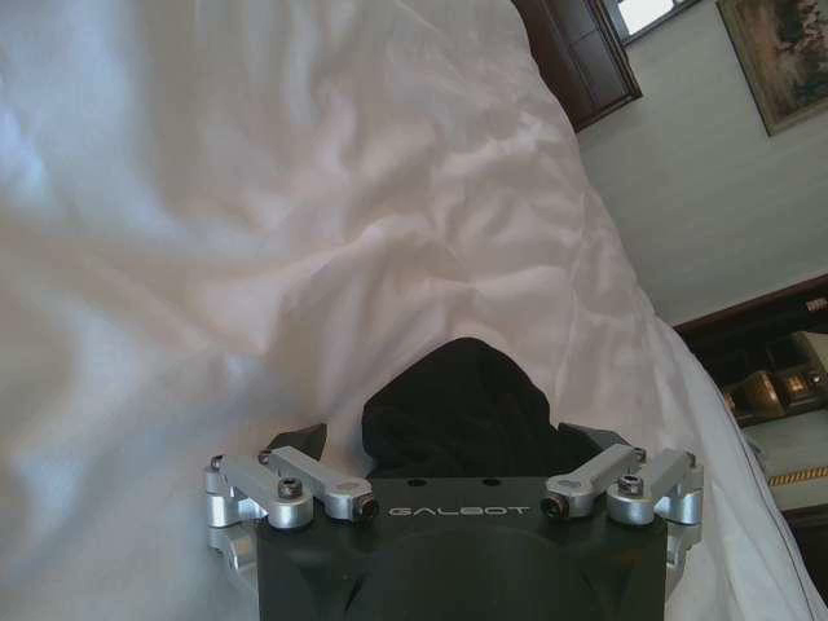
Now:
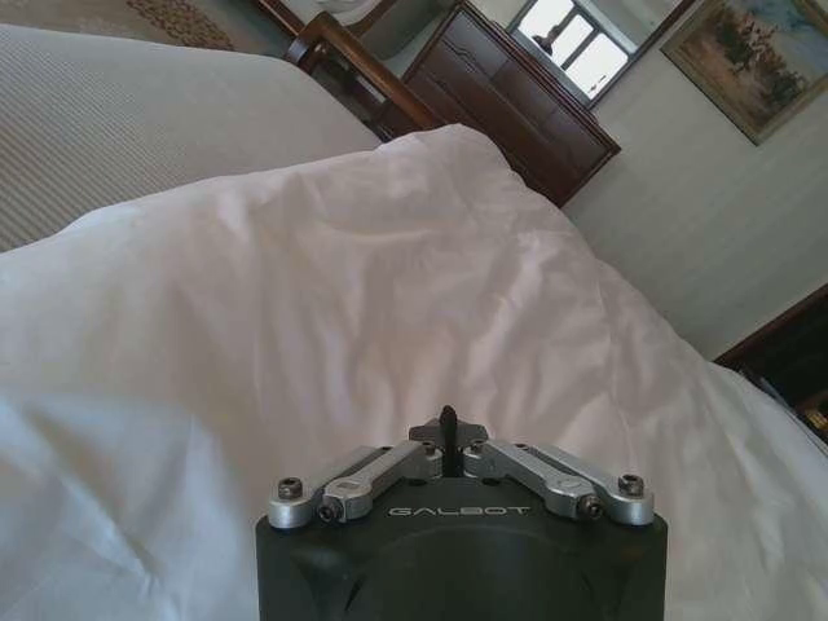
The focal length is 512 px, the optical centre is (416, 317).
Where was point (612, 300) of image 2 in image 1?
[592, 215]
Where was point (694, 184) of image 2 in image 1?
[697, 157]
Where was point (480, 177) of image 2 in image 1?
[501, 44]
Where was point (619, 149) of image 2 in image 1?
[640, 95]
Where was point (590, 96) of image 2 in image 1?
[630, 31]
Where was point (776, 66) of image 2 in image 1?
[819, 58]
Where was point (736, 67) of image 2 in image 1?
[782, 47]
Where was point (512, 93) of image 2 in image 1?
[554, 0]
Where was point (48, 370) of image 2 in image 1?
out of view
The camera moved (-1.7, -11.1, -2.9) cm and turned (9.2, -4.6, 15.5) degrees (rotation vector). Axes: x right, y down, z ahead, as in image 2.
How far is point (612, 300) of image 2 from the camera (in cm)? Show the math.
Same point in image 1: (592, 215)
Lens distortion: small
Without the rotation = (592, 215) rotated by (-9.2, 4.6, -15.5) degrees = (610, 247)
Parallax in y = 247 − 300 = -53 px
Pixels from centre = 247 − 317 = -70 px
Depth = (focal length × move down − pixels from centre × move ahead) / parallax = (512 × (-11.1) − (-70) × (-2.9)) / (-53) = (-5683.2 − 203) / (-53) = -5886.2 / (-53) = 111.1 cm
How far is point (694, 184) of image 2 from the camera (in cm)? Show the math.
Same point in image 1: (697, 157)
Lens distortion: small
Without the rotation = (697, 157) rotated by (-9.2, 4.6, -15.5) degrees = (694, 164)
Parallax in y = 164 − 184 = -20 px
Pixels from centre = 164 − 317 = -153 px
Depth = (focal length × move down − pixels from centre × move ahead) / parallax = (512 × (-11.1) − (-153) × (-2.9)) / (-20) = (-5683.2 − 443.7) / (-20) = -6126.9 / (-20) = 306.3 cm
